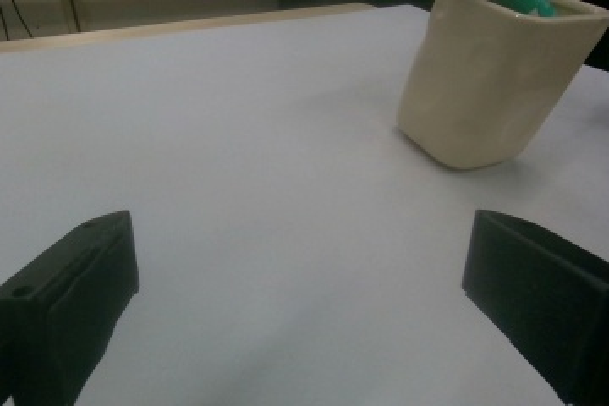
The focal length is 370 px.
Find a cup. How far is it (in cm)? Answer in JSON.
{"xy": [496, 82], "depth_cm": 21.9}
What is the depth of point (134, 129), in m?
0.276
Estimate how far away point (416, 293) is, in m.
0.188
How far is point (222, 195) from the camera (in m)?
0.230
